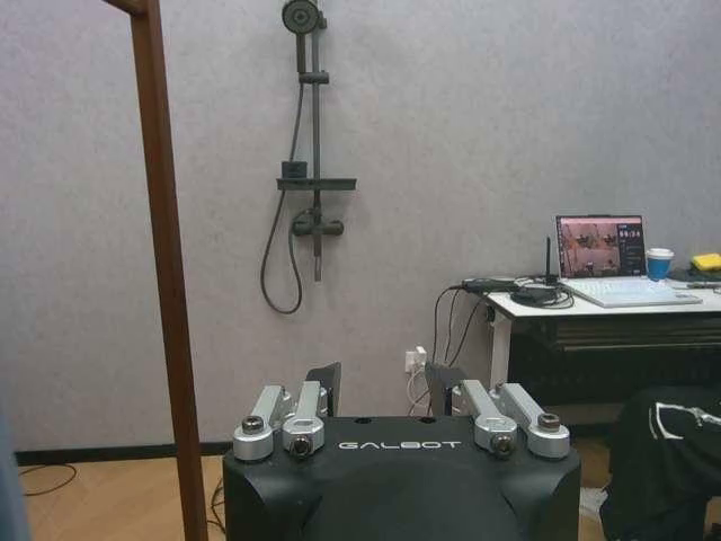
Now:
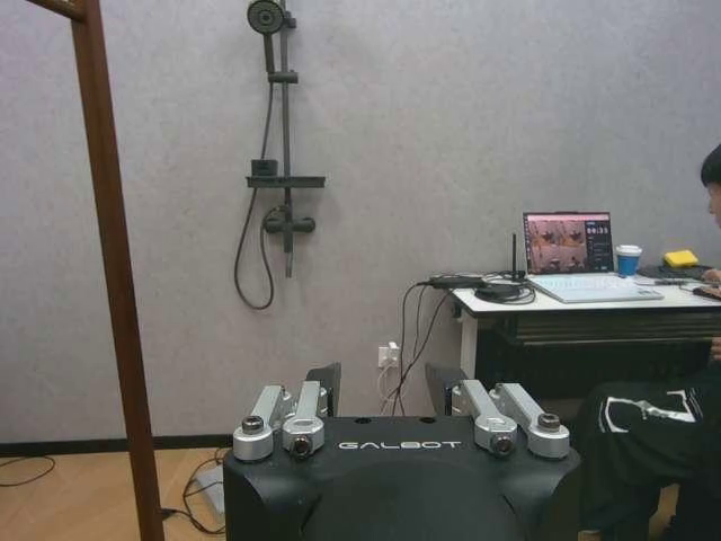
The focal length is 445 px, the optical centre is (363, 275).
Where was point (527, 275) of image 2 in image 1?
[561, 279]
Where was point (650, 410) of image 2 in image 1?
[705, 417]
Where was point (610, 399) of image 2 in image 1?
[658, 405]
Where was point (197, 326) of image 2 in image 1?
[222, 330]
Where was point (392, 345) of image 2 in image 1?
[420, 350]
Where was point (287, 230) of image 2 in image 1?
[317, 233]
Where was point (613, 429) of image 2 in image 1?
[666, 436]
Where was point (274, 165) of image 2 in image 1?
[304, 166]
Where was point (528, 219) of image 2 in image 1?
[561, 222]
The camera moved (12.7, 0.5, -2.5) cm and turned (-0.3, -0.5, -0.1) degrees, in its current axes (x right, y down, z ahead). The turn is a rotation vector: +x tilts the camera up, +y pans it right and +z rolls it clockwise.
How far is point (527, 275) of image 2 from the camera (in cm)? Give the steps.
Same point in image 1: (561, 279)
Lens distortion: small
Without the rotation = (561, 279) rotated by (0.3, 0.5, 0.1) degrees = (566, 277)
Parallax in x = 566 - 527 = 39 px
Pixels from centre = 566 - 363 = 203 px
Depth = (focal length * move right - pixels from centre * move ahead) / parallax = (445 * 12.7 - 203 * (-2.5)) / 39 = (5651.5 - (-507.5)) / 39 = 6159 / 39 = 157.9 cm
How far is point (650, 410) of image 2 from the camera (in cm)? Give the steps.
Same point in image 1: (705, 417)
Lens distortion: small
Without the rotation = (705, 417) rotated by (0.3, 0.5, 0.1) degrees = (710, 416)
Parallax in x = 710 - 650 = 60 px
Pixels from centre = 710 - 363 = 347 px
Depth = (focal length * move right - pixels from centre * move ahead) / parallax = (445 * 12.7 - 347 * (-2.5)) / 60 = (5651.5 - (-867.5)) / 60 = 6519 / 60 = 108.7 cm
